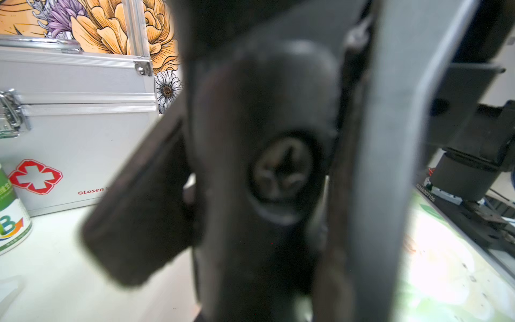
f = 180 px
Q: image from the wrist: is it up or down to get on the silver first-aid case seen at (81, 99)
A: Up
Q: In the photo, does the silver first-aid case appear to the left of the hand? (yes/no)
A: Yes
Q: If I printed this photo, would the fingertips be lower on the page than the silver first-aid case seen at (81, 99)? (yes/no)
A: Yes
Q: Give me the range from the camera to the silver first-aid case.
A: About 18.6 cm
